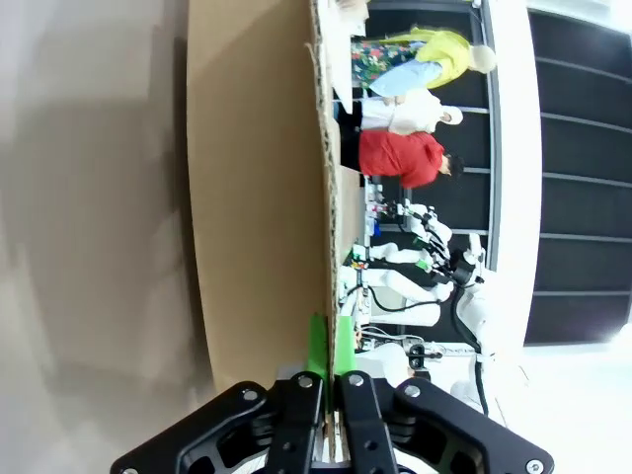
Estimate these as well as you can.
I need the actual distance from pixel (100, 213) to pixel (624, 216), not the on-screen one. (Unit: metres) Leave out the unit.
6.04

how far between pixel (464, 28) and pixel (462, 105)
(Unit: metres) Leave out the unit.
1.21

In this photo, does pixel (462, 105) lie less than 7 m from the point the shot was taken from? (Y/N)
Y

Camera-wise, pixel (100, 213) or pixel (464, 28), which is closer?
pixel (100, 213)

